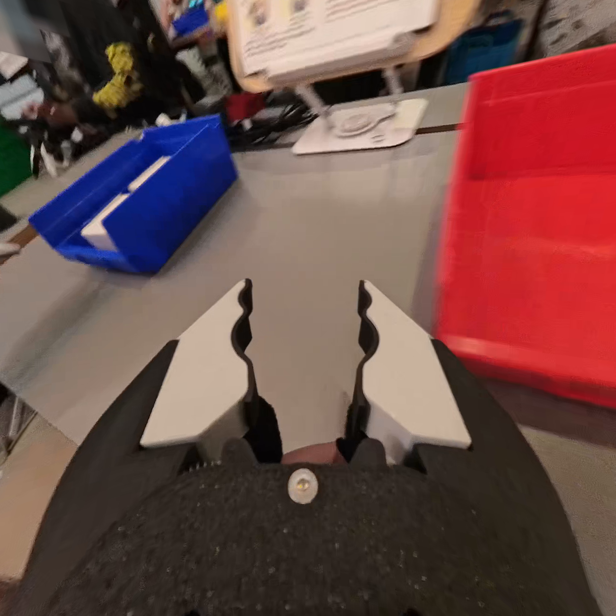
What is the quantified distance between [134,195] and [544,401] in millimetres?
482

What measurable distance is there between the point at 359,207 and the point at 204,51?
441.1 centimetres

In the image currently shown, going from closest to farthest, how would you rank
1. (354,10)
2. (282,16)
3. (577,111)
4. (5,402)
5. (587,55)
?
(587,55) < (577,111) < (354,10) < (282,16) < (5,402)

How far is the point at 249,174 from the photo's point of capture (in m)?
0.514

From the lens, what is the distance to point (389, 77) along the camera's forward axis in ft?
1.275

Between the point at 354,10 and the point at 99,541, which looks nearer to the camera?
the point at 99,541

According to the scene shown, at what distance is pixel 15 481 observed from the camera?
0.294m

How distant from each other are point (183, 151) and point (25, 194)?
0.854 meters

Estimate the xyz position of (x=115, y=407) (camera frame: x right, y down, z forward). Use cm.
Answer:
(-5.1, 2.6, 6.8)

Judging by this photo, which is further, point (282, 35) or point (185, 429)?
point (282, 35)

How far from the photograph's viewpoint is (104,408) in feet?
0.928

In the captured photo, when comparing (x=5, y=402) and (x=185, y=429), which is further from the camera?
(x=5, y=402)

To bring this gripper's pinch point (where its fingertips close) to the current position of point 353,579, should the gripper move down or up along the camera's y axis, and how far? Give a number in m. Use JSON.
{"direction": "down", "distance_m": 0.056}

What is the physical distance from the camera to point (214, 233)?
1.401 feet

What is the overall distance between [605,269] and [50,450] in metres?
0.578

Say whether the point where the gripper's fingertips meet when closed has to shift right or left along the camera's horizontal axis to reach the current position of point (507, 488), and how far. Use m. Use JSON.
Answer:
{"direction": "right", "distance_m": 0.041}

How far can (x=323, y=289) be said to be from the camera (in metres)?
0.294

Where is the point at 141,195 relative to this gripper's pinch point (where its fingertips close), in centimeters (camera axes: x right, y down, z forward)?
(-22.8, -14.0, 20.5)

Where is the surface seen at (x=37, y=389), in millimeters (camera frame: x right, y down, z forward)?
(-343, 104, 328)

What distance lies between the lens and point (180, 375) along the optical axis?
7.7 centimetres

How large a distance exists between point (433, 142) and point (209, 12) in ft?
9.375

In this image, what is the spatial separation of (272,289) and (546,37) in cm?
241.4

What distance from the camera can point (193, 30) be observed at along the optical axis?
88.76 inches

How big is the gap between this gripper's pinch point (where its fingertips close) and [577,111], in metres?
0.333

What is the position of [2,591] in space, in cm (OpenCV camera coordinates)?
(-24.8, 23.0, 21.0)

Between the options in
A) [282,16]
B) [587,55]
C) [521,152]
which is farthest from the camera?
[282,16]
